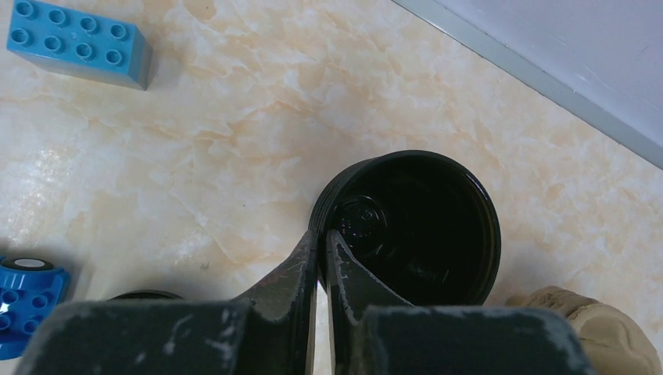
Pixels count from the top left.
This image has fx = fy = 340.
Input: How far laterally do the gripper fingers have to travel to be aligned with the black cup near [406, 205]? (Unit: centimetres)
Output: right: 5
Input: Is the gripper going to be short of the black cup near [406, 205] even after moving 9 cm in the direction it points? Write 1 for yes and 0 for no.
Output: 0
